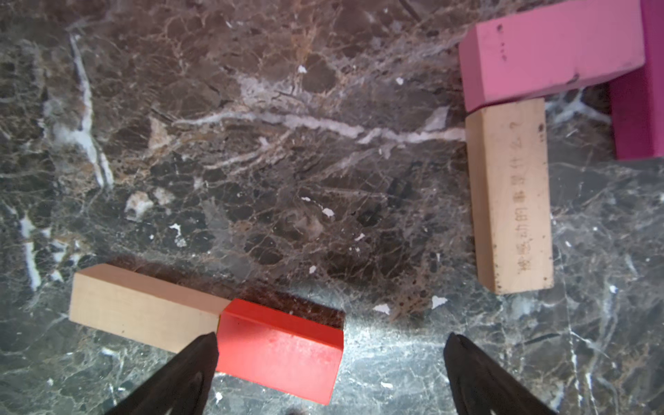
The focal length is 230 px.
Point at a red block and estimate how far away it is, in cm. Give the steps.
Pixel: (280, 350)
Opposite edges: (217, 331), (338, 369)
Apparent span = sqrt((338 - 217)**2 + (369 - 331)**2) = 127 px
Actual span ~ 5.7 cm
Distance = focal length * actual span / apparent span = 230 * 5.7 / 127 = 10.3 cm
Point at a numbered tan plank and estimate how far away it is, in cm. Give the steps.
Pixel: (506, 130)
Opposite edges: (504, 104), (515, 292)
Apparent span = sqrt((515 - 504)**2 + (292 - 104)**2) = 188 px
Actual span ~ 7.5 cm
Distance = focal length * actual span / apparent span = 230 * 7.5 / 188 = 9.2 cm
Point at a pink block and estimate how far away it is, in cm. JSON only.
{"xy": [570, 45], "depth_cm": 9.0}
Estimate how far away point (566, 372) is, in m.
0.119
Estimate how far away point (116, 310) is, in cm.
11.4
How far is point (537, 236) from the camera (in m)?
0.099
